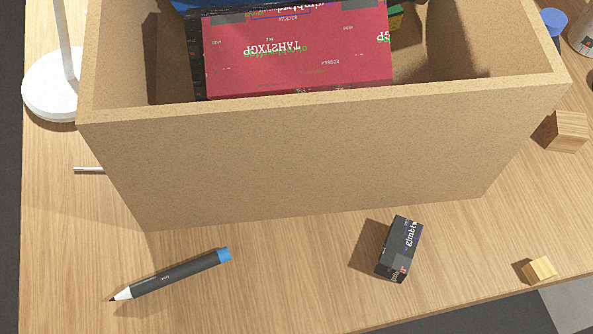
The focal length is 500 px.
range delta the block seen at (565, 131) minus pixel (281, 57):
3.2 inches.
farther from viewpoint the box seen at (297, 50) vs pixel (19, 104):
Pixel (19, 104).
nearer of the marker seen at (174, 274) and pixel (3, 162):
The marker seen at (174, 274).
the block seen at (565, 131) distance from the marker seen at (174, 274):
19.3 inches.
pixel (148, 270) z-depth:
21.8 inches.
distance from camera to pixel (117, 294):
20.8 inches.
